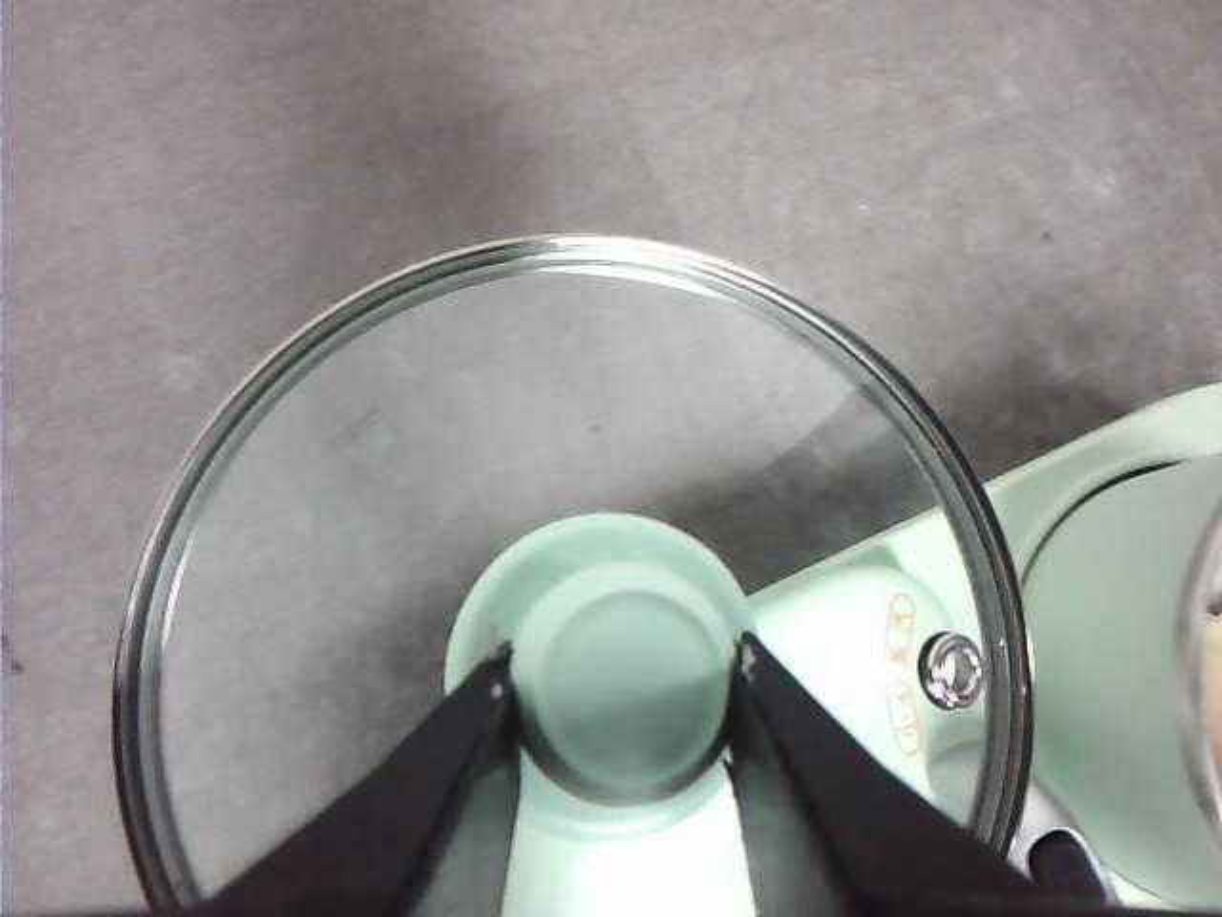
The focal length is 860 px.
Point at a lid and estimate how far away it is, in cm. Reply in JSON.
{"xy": [506, 390], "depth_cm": 35.9}
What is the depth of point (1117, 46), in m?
0.416
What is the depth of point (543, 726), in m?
0.106
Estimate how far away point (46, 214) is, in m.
0.352
